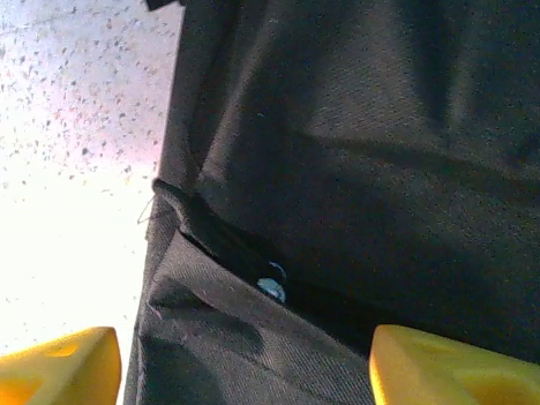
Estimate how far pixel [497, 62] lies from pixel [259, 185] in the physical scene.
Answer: 77 mm.
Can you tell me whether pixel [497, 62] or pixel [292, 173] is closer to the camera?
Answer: Pixel [497, 62].
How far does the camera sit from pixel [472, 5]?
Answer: 127 mm.
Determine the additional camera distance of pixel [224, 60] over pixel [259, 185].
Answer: 24 mm.
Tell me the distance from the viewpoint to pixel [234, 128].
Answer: 142 mm.
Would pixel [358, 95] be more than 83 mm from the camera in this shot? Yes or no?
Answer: Yes.
